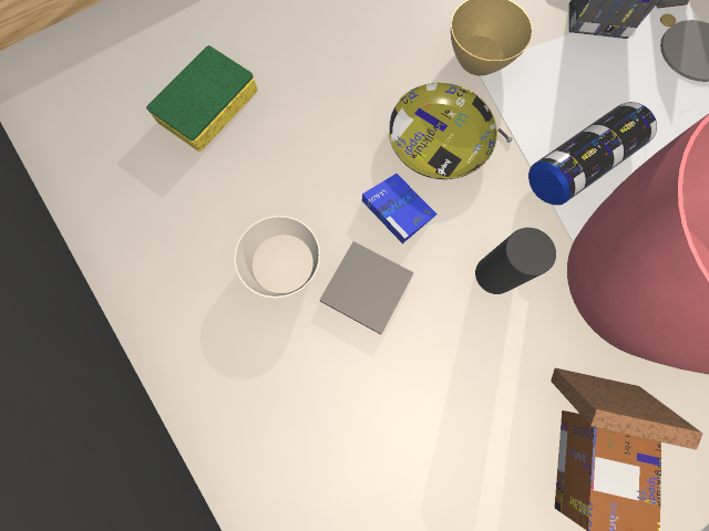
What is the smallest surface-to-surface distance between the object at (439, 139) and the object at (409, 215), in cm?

Around 1.5cm

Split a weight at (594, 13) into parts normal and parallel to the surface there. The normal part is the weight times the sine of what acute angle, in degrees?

Around 0°

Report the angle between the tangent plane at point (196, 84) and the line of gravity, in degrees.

Around 90°

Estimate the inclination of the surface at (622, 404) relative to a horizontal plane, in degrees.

Around 65°

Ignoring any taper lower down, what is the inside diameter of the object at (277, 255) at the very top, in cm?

Around 8.2cm

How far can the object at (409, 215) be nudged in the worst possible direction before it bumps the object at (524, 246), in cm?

Around 6.9cm

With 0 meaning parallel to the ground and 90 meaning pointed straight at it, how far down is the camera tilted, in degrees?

Around 75°

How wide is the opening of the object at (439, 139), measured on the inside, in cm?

Around 12.0cm

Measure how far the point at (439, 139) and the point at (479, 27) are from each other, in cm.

Around 16.1cm

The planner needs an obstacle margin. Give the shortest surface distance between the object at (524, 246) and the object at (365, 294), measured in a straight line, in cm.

Around 6.7cm

